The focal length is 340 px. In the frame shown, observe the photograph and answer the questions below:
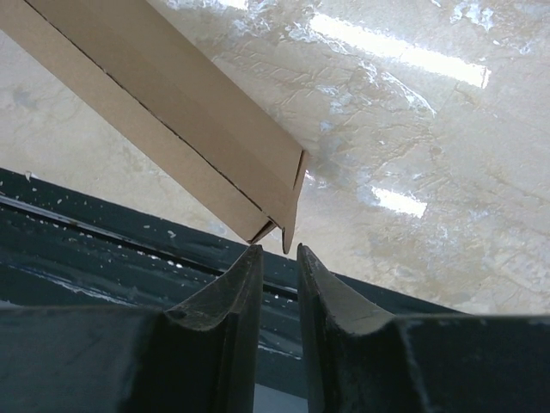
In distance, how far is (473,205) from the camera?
279 mm

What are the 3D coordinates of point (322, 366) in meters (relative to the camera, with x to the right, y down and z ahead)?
(0.010, 0.037, 0.080)

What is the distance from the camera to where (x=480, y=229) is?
0.285 meters

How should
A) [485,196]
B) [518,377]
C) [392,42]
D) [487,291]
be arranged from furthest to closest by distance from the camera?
[487,291], [485,196], [392,42], [518,377]

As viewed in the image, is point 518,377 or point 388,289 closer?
point 518,377

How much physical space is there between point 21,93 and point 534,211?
44.5 cm

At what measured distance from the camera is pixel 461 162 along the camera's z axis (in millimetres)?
268

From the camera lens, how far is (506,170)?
26.6cm

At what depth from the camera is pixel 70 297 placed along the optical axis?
350 millimetres

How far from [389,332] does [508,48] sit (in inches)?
10.97

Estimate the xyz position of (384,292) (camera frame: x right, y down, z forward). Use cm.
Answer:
(9.7, 7.6, 31.7)

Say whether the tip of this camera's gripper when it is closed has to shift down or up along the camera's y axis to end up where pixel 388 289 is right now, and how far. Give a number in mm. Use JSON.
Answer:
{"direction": "down", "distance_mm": 55}

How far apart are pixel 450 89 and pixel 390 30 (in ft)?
0.206

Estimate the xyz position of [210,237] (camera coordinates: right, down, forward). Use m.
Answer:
(-0.067, 0.024, 0.318)

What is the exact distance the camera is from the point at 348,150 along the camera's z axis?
27.4 cm

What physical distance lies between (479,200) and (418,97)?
10.0 centimetres

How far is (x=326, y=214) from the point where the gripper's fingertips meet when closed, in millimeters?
153

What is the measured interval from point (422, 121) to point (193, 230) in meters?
0.218

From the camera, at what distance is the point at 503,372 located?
1.18 inches

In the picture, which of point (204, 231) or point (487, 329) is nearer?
point (487, 329)

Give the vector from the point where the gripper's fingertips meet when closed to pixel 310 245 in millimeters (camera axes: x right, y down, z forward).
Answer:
(28, 13, 159)

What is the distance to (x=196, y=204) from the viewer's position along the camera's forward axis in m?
0.306

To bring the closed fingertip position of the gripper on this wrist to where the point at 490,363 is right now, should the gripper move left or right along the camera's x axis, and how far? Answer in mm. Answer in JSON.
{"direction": "right", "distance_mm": 20}

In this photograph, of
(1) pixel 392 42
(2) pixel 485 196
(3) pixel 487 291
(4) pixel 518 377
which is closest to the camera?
(4) pixel 518 377

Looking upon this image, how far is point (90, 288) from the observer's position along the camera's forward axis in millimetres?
346

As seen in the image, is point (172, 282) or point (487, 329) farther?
point (172, 282)

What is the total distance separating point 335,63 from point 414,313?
0.237 m
